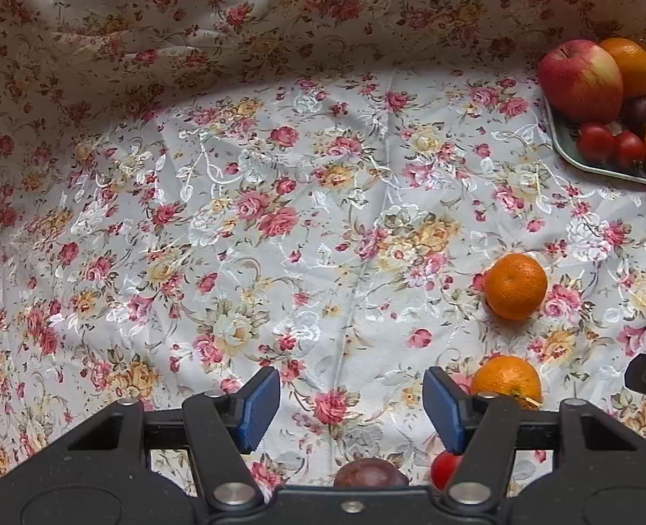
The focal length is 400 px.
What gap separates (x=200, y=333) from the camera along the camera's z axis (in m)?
0.262

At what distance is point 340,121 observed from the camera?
1.040ft

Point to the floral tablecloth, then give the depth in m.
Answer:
(297,233), 0.281 m

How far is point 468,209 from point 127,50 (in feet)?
1.163

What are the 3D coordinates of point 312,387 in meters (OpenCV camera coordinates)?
(-0.007, 0.076, 0.235)

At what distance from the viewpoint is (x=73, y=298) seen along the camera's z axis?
0.974 feet

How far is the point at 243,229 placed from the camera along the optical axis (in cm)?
28.9

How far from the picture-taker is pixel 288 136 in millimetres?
321

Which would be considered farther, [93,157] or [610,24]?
[93,157]

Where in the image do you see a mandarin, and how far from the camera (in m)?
[506, 381], 0.186 m

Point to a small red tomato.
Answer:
[444, 467]

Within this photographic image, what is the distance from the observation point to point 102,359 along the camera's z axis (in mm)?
267

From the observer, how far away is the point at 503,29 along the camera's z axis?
297mm

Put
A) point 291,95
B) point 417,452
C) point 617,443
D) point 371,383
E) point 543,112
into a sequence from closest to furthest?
point 617,443 → point 417,452 → point 371,383 → point 543,112 → point 291,95

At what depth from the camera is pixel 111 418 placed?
0.084 meters

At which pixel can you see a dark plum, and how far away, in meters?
(370, 472), 0.186 meters

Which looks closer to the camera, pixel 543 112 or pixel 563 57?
pixel 563 57

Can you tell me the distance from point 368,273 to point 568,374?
145 mm

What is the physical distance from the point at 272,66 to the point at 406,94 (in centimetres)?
14.0

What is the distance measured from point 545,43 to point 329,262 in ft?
0.970

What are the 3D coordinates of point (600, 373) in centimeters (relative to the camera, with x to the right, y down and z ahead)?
(17.5, 6.9, 20.1)
